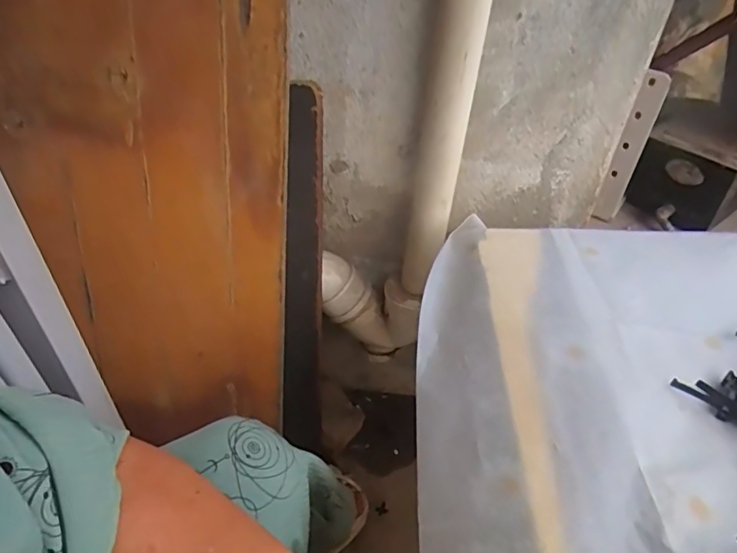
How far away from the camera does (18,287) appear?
18.39 inches

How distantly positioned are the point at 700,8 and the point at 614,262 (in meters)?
0.33

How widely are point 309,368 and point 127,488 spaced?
1.460 feet

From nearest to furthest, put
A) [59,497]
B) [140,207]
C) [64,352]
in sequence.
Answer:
[59,497] → [64,352] → [140,207]

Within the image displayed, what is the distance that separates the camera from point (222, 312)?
69.3 cm

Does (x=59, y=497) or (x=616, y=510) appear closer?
(x=59, y=497)

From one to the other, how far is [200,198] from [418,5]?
32.0 centimetres

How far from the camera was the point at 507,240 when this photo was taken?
1.943ft

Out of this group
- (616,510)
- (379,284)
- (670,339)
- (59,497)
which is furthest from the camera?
(379,284)

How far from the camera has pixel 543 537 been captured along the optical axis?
0.33m

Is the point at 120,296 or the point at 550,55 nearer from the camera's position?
the point at 550,55

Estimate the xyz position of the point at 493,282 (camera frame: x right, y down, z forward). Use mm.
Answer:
(127, 6, 524)

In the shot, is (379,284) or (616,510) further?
(379,284)

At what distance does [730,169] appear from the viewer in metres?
0.61

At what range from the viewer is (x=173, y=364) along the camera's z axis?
716 millimetres

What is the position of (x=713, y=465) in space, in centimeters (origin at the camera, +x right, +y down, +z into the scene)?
(25.2, 13.8, 37.7)

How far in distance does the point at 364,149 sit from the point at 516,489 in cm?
43.5

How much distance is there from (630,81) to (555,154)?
10.6 centimetres

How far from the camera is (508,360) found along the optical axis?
17.27 inches

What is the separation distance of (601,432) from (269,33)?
1.515ft

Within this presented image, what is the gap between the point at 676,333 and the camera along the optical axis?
47.0 centimetres

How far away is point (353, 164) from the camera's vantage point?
659mm

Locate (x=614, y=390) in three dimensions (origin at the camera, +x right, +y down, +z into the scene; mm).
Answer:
(198, 92, 415)
